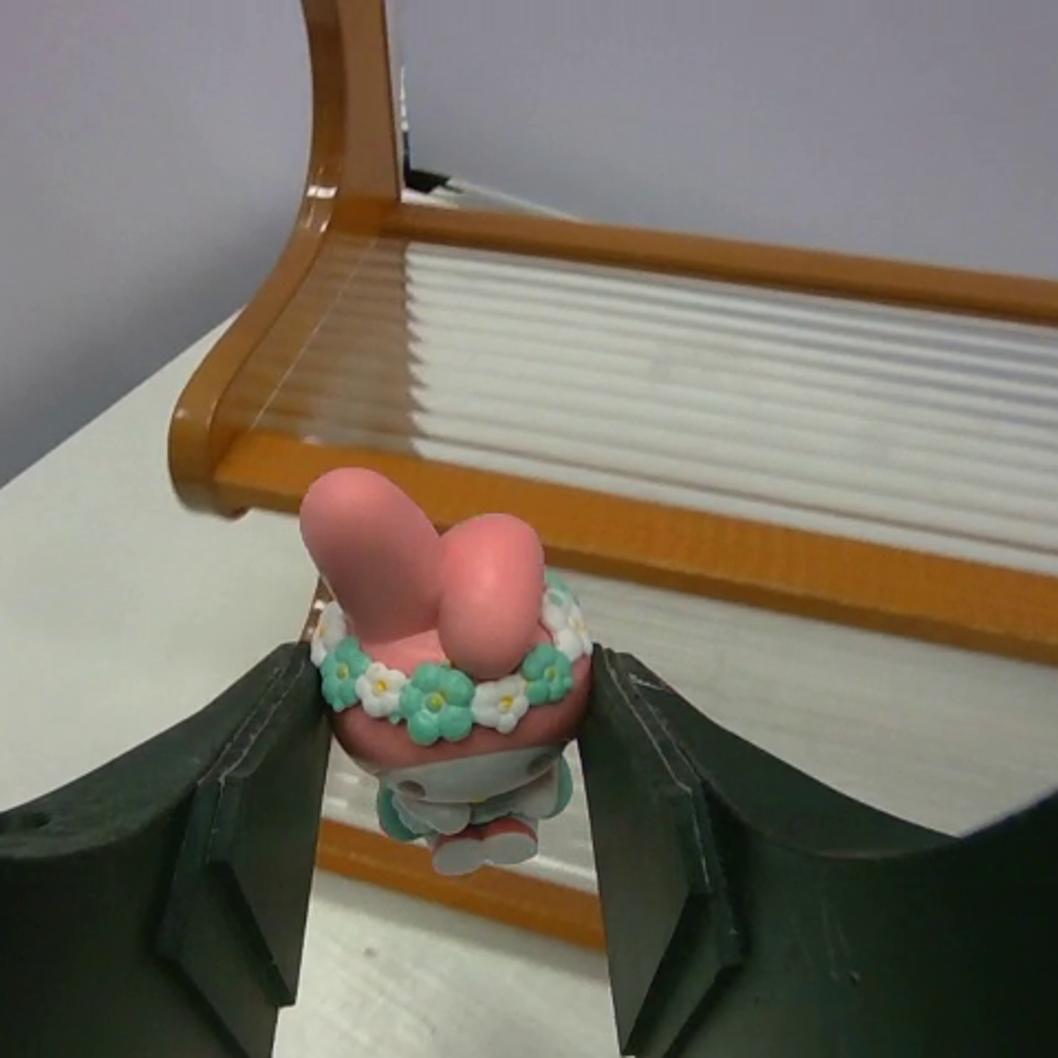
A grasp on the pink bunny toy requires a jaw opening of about 4 cm.
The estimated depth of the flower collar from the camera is 12 cm.
